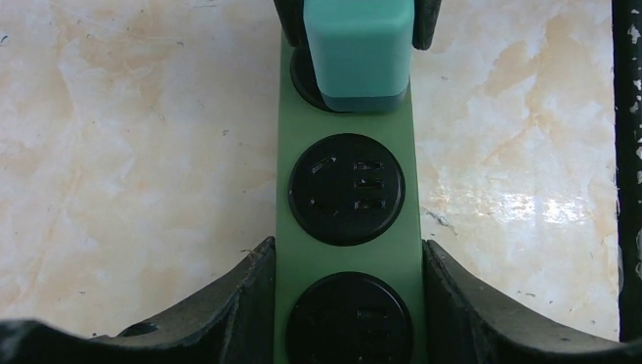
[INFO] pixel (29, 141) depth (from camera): 18.9 centimeters.
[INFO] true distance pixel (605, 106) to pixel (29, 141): 24.1 centimeters.
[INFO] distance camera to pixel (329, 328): 11.9 centimeters.
